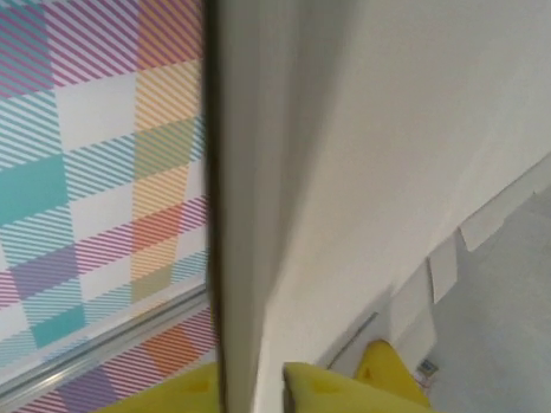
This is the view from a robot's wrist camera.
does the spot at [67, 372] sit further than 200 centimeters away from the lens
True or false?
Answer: False.
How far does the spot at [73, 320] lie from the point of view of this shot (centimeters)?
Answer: Around 78.2 centimeters.
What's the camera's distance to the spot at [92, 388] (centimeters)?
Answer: Around 85.2 centimeters.
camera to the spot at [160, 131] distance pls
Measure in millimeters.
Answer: Around 580 millimeters.
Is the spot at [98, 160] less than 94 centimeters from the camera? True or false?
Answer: True.
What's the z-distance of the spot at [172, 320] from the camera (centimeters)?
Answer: Around 97.4 centimeters.
